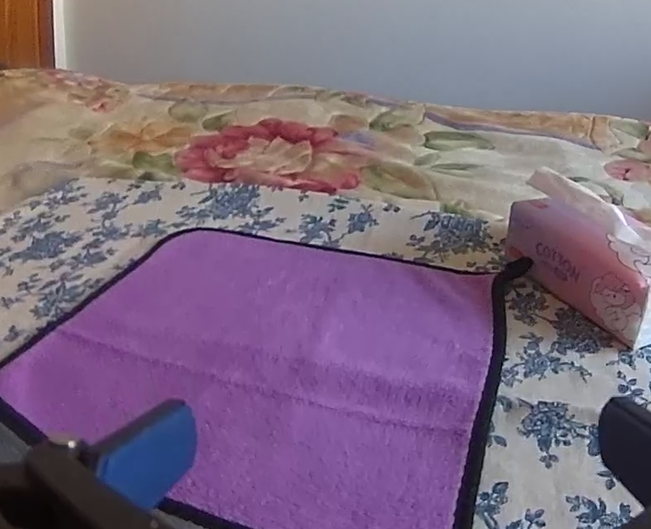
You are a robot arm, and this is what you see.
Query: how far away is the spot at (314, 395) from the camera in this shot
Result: 0.342 m.
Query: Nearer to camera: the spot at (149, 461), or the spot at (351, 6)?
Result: The spot at (149, 461).
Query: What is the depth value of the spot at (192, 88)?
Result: 1.052 m.
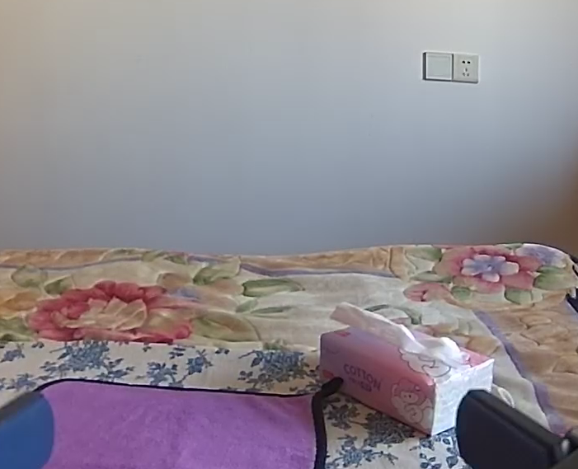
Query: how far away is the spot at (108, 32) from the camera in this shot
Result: 1.774 m.
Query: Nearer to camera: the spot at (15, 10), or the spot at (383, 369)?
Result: The spot at (383, 369).
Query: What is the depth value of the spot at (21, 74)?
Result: 1.806 m.
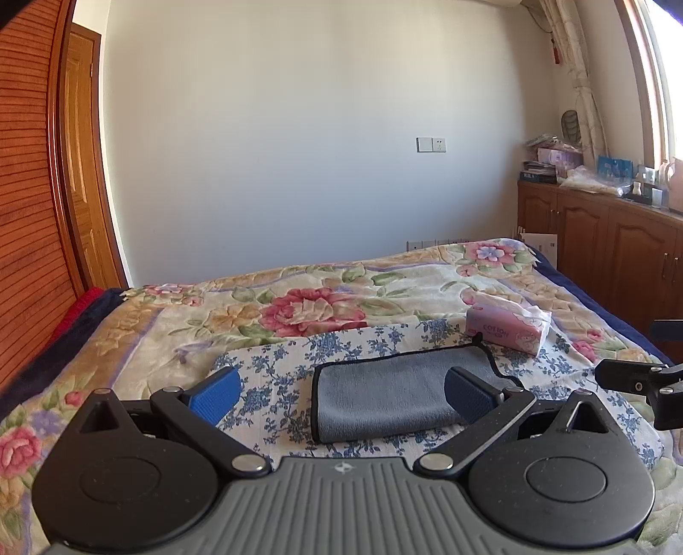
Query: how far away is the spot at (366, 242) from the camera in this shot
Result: 1.792 m.
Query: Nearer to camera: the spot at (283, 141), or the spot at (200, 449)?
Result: The spot at (200, 449).
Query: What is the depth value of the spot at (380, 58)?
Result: 1.380 m.
